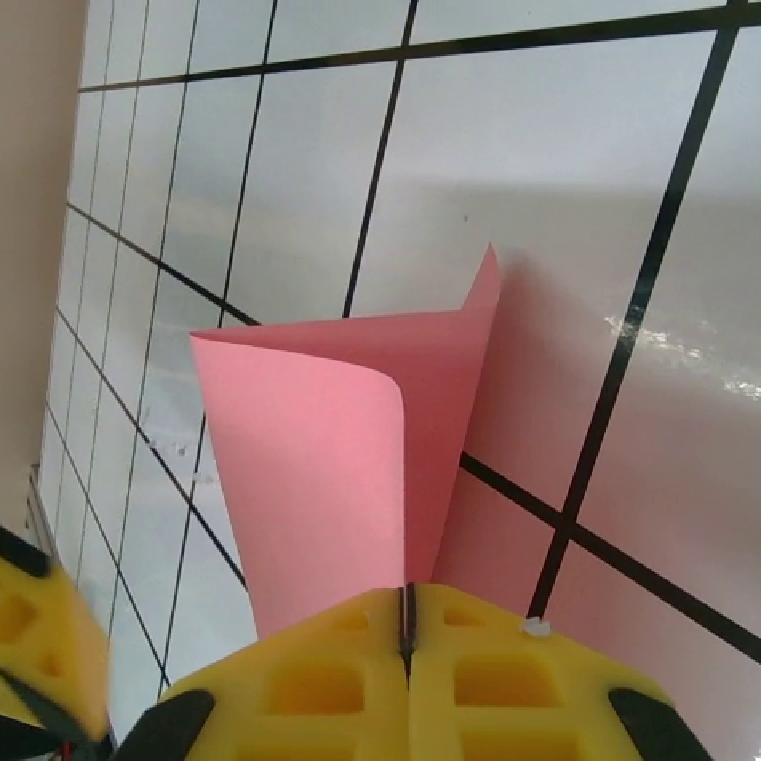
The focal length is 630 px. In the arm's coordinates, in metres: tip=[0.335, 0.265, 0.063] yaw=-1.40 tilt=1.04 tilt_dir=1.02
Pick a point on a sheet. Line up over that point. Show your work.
Sheet: pixel (315, 448)
Going straight down, the gripper lands at: (613, 584)
Gap right in the image ≈ -0.036 m
Gap up in the image ≈ 0.027 m
Image right, in the arm's axes = (cos(yaw), sin(yaw)) = (cos(-1.40), sin(-1.40)) = (0.170, -0.985)
Image up, in the arm's axes = (-sin(yaw), cos(yaw)) = (0.985, 0.170)
Move = gap right · image right + gap up · image up = -0.036 · (0.170, -0.985) + 0.027 · (0.985, 0.170) = (0.020, 0.040) m
Target = tip + move = (0.335, 0.265) + (0.020, 0.040) = (0.355, 0.305) m
Length of the move = √(0.020² + 0.040²) = 0.045 m
Lined up to begin with (within 0.02 m)? 0.045 ≥ 0.02, so no
